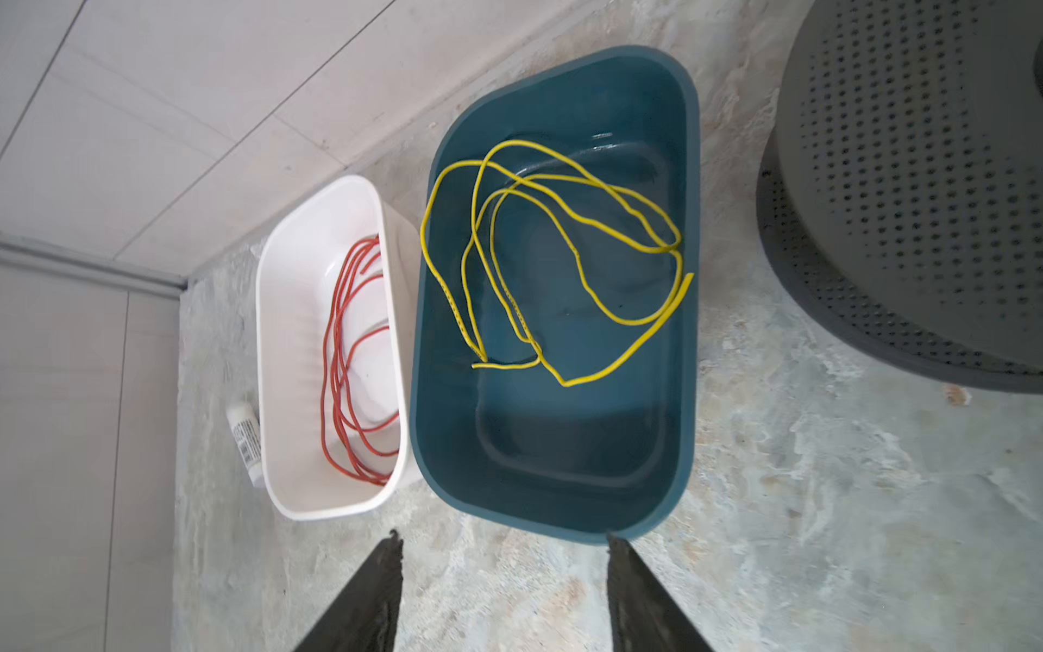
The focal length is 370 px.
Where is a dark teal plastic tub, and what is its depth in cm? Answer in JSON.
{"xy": [564, 451], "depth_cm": 25.3}
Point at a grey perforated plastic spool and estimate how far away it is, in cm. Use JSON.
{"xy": [903, 197], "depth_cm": 13.6}
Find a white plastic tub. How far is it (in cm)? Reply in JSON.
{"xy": [294, 294], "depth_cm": 36.6}
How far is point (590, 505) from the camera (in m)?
0.211
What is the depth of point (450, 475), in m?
0.232
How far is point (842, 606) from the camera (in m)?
0.180
